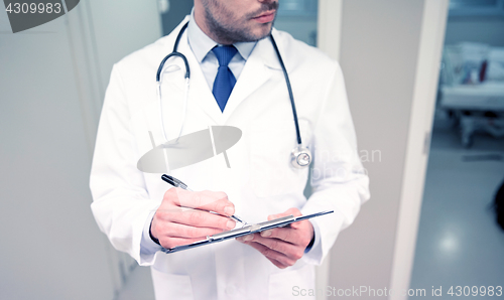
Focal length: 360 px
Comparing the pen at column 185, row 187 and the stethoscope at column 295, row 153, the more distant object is the stethoscope.
